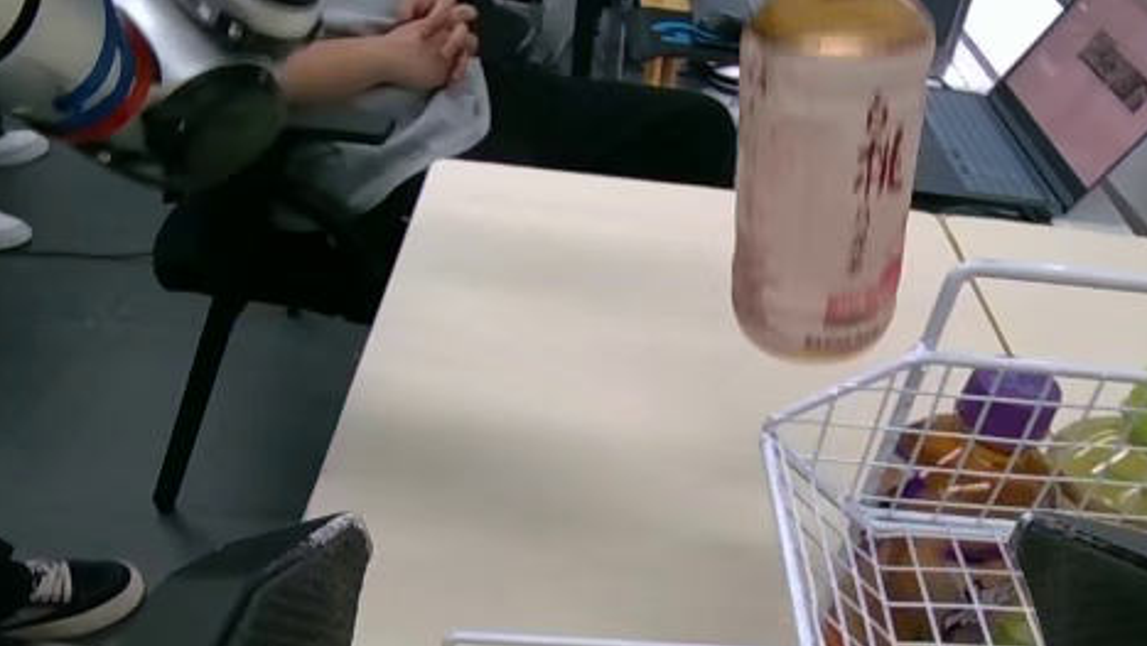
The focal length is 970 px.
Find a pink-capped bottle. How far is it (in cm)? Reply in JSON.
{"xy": [836, 62], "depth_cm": 28.2}
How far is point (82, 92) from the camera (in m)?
0.372
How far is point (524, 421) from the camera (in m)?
0.527
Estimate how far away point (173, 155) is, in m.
0.414
